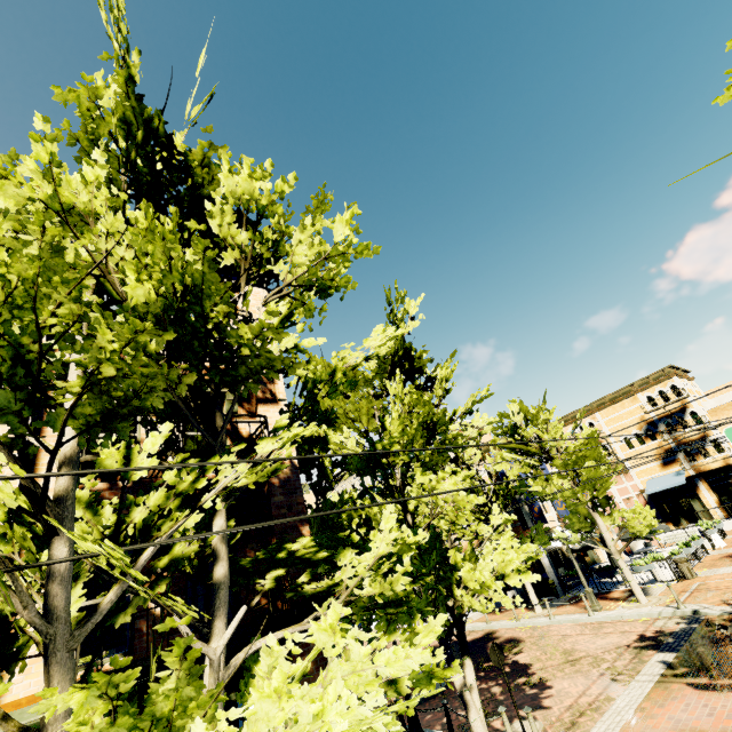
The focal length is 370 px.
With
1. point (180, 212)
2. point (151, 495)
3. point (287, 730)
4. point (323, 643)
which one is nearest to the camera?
point (287, 730)

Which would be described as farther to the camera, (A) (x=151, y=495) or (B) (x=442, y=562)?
(B) (x=442, y=562)

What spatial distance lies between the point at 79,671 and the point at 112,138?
7.60 metres

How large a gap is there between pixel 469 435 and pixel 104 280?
10.5 m

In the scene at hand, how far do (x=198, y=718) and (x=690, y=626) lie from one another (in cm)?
1735

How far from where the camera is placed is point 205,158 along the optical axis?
4.66 meters

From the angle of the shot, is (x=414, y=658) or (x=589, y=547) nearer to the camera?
(x=414, y=658)

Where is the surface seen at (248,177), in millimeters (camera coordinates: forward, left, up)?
(4297, 1376, 2209)

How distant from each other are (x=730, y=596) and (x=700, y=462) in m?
20.6

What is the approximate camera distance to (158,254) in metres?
3.62

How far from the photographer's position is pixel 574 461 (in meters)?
17.1

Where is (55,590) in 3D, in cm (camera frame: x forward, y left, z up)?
(296, 251, -182)

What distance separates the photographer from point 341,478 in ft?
51.1

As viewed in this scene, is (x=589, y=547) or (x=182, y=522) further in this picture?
(x=589, y=547)

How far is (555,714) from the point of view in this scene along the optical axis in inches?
381

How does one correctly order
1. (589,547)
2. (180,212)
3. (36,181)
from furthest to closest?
(589,547), (180,212), (36,181)

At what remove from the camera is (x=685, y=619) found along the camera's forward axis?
1327 cm

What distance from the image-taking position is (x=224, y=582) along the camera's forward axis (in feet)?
13.2

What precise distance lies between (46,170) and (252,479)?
3303mm

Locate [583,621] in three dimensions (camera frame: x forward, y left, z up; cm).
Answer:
(1633, -972, -1140)

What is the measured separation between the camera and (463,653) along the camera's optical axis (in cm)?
865

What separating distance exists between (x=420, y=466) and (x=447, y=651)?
13.4 feet

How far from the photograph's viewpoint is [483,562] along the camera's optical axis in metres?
8.46
